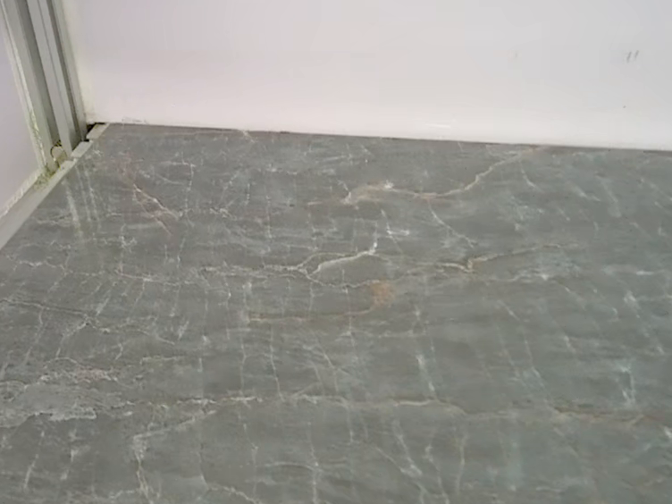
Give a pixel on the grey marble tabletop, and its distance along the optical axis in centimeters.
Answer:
(342,397), 25.8 centimeters

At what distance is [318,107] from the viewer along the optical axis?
46.2 centimetres

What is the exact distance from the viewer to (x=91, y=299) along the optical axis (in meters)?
0.296

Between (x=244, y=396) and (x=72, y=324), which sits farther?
(x=72, y=324)

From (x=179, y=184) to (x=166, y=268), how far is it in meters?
0.084

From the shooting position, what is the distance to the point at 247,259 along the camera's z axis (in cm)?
32.9

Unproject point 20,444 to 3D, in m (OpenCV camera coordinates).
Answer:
(-0.131, 0.075, 0.223)

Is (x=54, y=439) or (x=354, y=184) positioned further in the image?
(x=354, y=184)

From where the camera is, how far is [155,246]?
33.6cm

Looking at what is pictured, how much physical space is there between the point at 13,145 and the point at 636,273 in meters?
0.407

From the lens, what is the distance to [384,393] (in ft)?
0.856

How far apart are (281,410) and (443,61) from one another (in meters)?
0.280

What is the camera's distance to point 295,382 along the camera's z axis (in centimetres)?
26.2

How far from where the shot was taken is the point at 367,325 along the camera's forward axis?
0.293 meters

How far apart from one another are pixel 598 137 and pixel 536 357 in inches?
8.17

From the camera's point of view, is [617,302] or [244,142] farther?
[244,142]

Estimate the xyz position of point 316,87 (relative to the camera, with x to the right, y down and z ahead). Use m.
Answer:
(-0.019, -0.110, 0.459)

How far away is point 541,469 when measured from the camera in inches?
9.36
